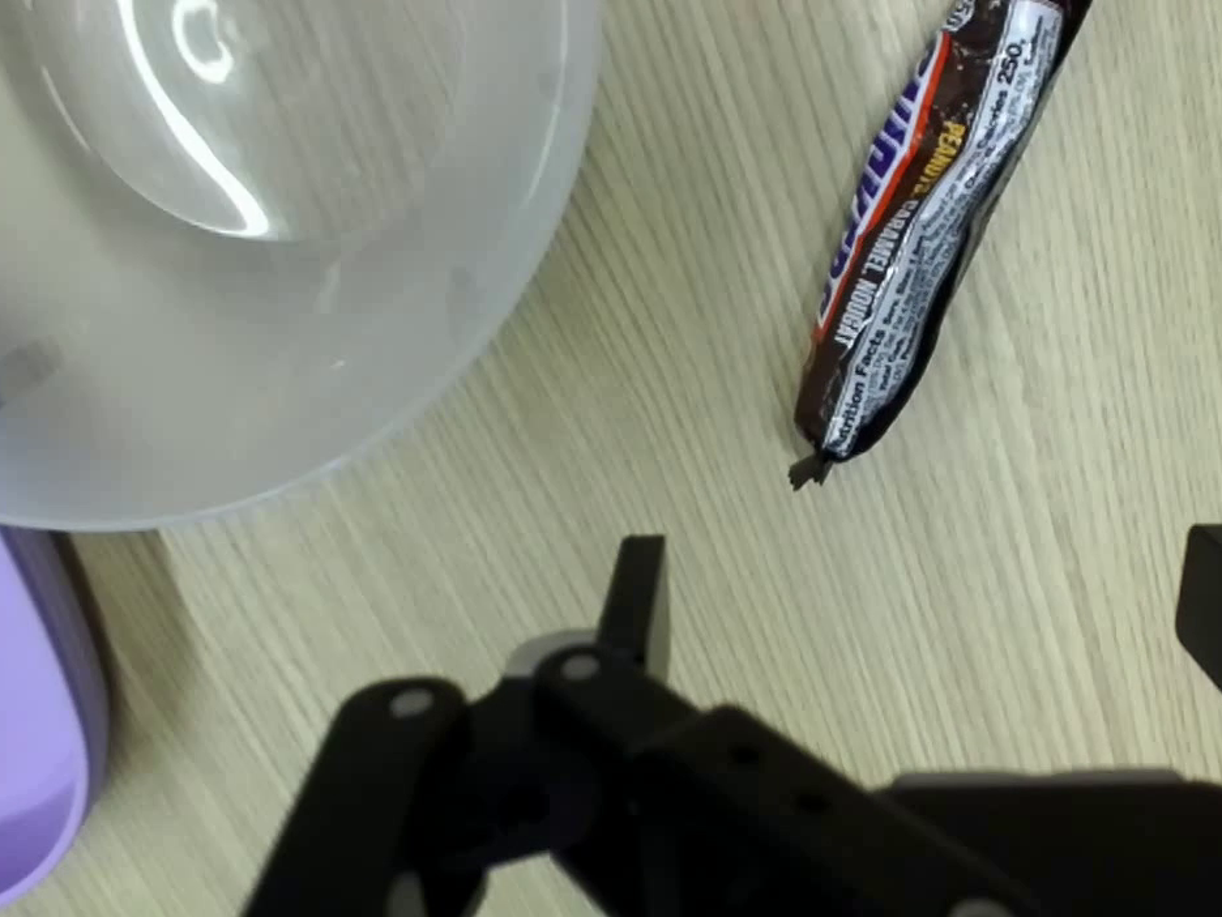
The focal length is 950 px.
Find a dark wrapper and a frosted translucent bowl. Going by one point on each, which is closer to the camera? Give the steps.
Dark wrapper: pixel (909, 250), depth: about 22.8 cm
Frosted translucent bowl: pixel (332, 430), depth: about 19.3 cm
Depths: 19.3 < 22.8
Answer: frosted translucent bowl
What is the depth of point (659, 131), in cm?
24.6
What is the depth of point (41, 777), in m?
0.297
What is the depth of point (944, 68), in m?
0.221
